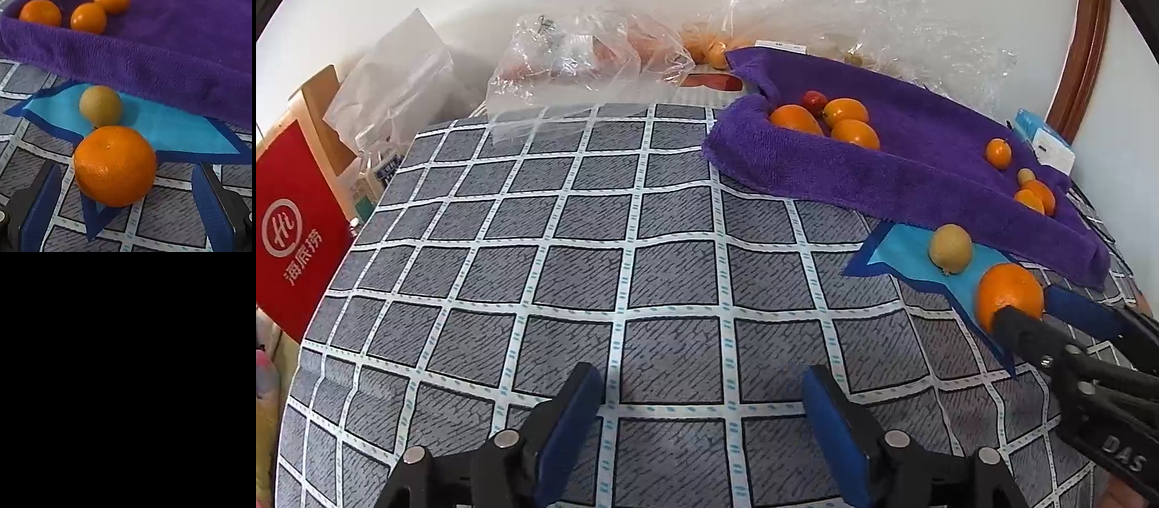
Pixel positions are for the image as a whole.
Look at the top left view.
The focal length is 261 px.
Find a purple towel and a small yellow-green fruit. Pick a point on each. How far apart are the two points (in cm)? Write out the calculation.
Purple towel: pixel (185, 30), depth ≈ 23.2 cm
Small yellow-green fruit: pixel (101, 105), depth ≈ 15.6 cm
Gap in the image plane ≈ 9.7 cm
Depth gap = 23.2 - 15.6 = 7.6 cm
Distance = sqrt(gap in the image plane^2 + depth gap^2) = sqrt(9.7^2 + 7.6^2) = 12.3 cm
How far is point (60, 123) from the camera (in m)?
0.169
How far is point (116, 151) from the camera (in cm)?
11.8
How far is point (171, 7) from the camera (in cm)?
26.2
